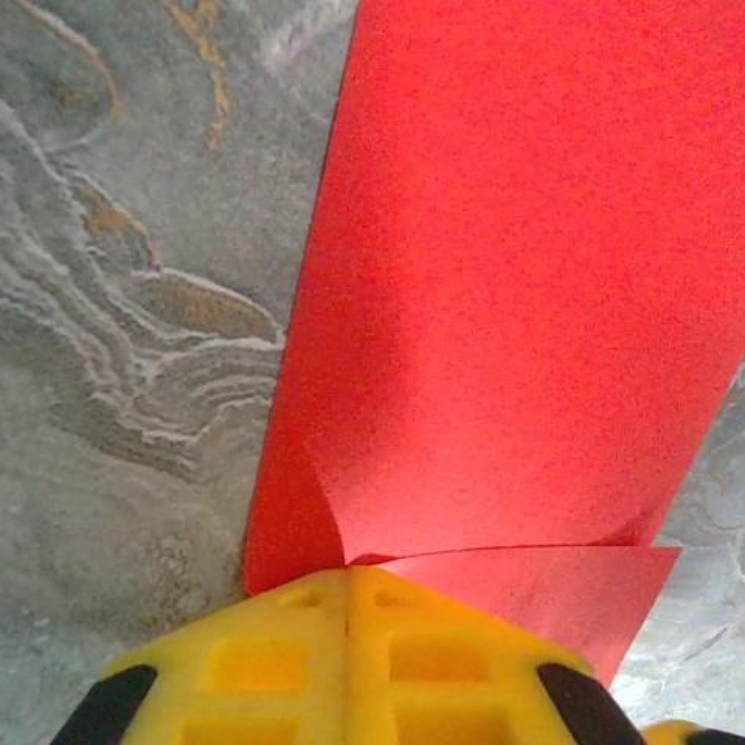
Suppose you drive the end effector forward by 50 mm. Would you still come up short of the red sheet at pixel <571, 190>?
No.
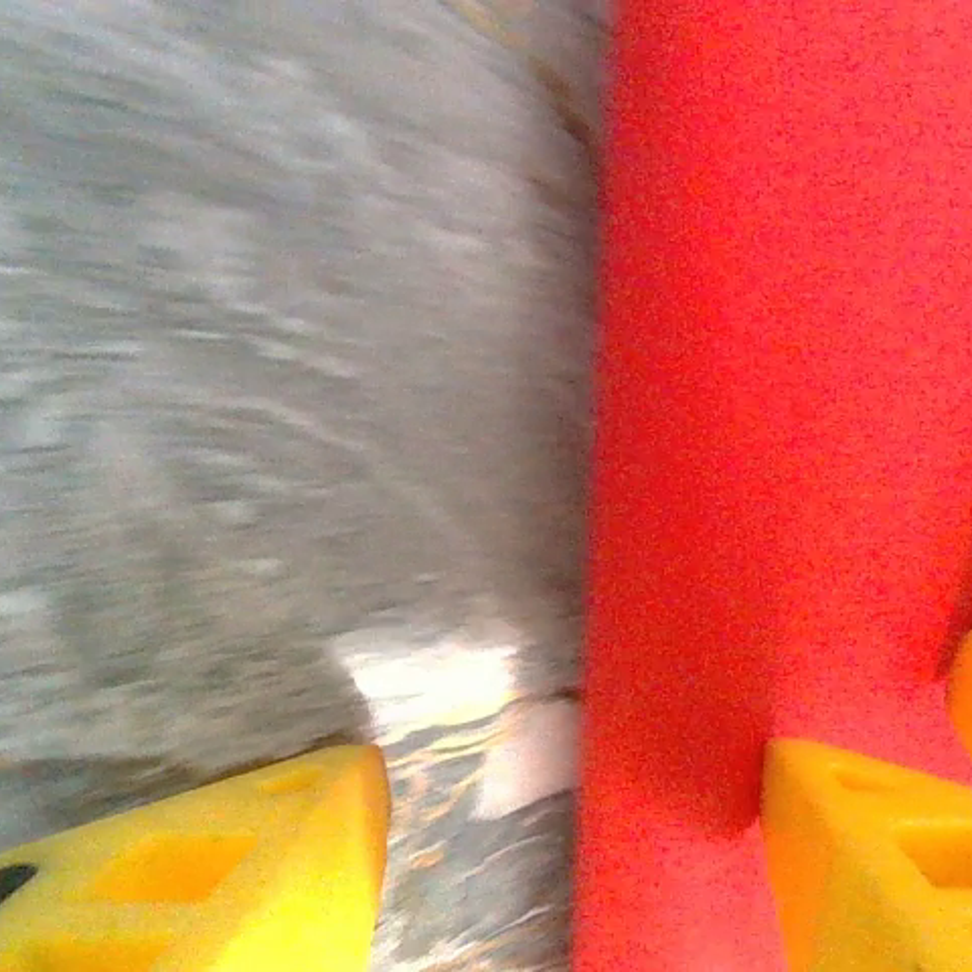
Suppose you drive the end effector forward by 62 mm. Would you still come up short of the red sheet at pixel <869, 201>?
No.
